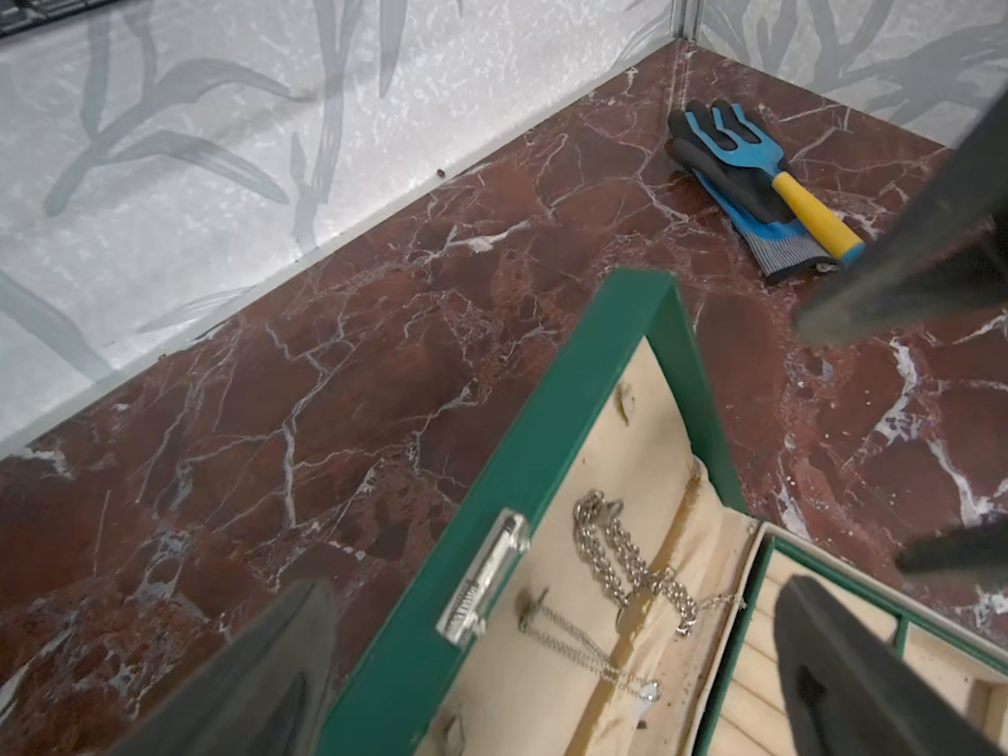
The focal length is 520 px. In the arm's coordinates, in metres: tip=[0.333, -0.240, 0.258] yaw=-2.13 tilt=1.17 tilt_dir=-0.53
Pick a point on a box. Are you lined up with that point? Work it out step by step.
Box: pixel (442, 692)
Where the gripper would land if lowered vertically: (578, 699)
Offset right in the picture ≈ -0.029 m
Offset up in the picture ≈ -0.009 m
Picture right, in the arm's axes = (cos(yaw), sin(yaw)) = (cos(-2.13), sin(-2.13)) = (-0.531, -0.848)
Picture up, in the arm's axes = (-sin(yaw), cos(yaw)) = (0.848, -0.531)
Move = offset right * picture right + offset up * picture up = -0.029 * (-0.531, -0.848) + (-0.009) * (0.848, -0.531) = (0.008, 0.029) m
Goal = tip + move = (0.333, -0.240) + (0.008, 0.029) = (0.341, -0.211) m
Length of the move = sqrt(0.008^2 + 0.029^2) = 0.030 m
Lined up (within 0.02 m)? 0.030 >= 0.02, so no
